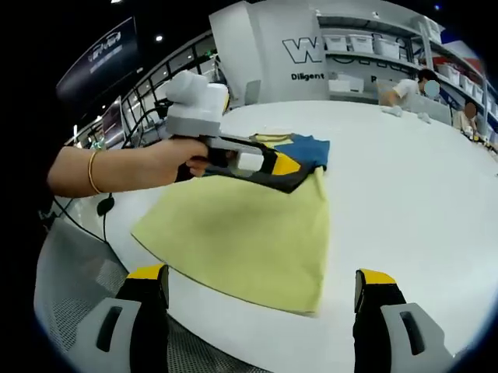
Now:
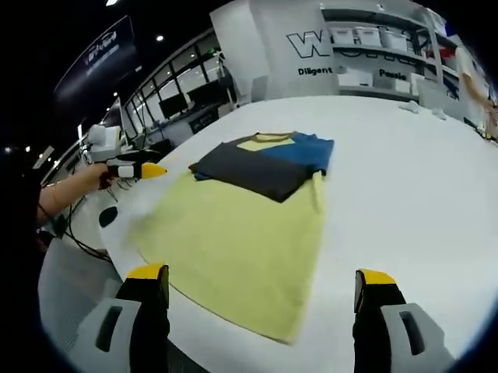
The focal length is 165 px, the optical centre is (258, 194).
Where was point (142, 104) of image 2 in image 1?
[137, 103]
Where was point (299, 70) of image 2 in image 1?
[292, 75]
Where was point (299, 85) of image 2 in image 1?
[291, 89]
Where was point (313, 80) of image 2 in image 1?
[305, 85]
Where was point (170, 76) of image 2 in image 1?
[166, 76]
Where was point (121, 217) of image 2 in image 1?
[120, 207]
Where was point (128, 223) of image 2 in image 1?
[126, 211]
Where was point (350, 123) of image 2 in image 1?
[330, 126]
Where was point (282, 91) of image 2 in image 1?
[274, 95]
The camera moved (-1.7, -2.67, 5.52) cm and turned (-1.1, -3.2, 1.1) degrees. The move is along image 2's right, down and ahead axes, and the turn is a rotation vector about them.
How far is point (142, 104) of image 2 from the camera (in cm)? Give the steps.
In image 1: (137, 103)
Lens distortion: too large to triangulate
Depth ≈ 390.4 cm
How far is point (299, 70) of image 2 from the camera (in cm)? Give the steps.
In image 1: (292, 75)
Lens distortion: too large to triangulate
Depth ≈ 194.6 cm
